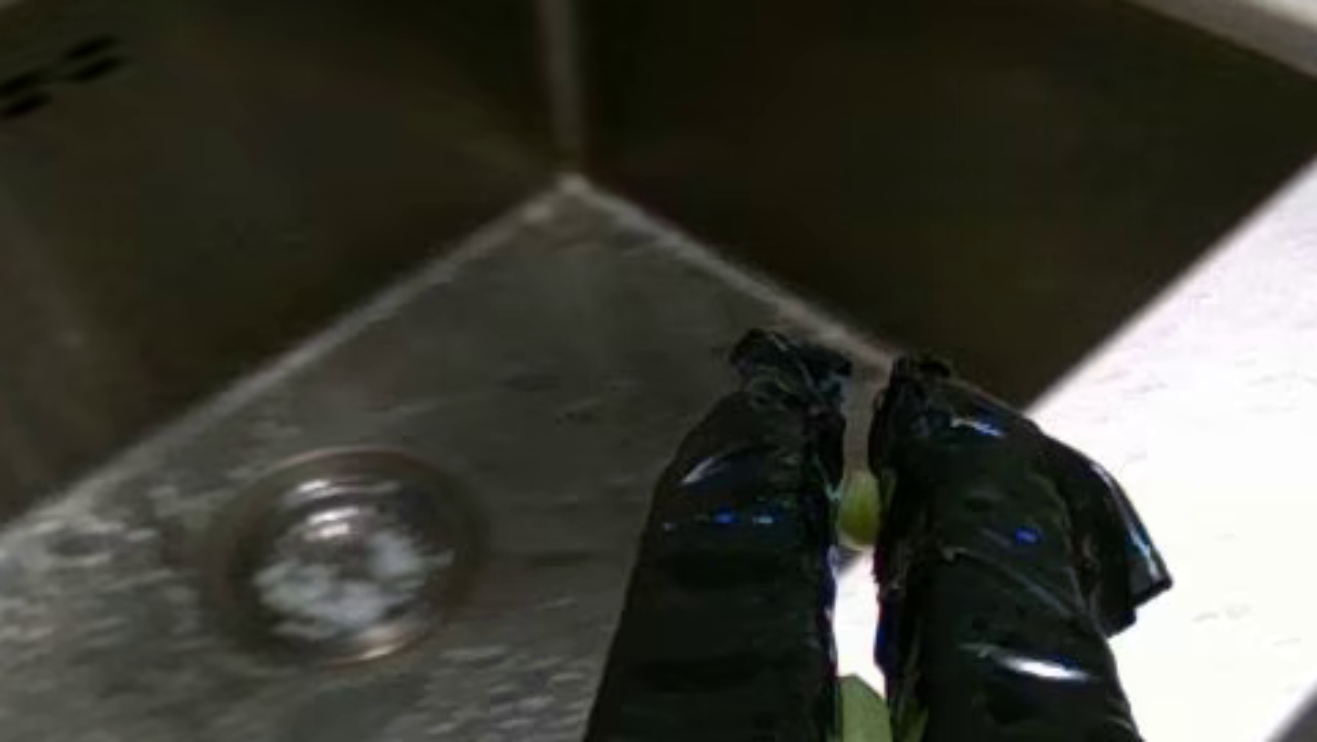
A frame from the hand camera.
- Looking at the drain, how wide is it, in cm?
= 10.3
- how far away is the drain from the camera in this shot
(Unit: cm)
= 71.6
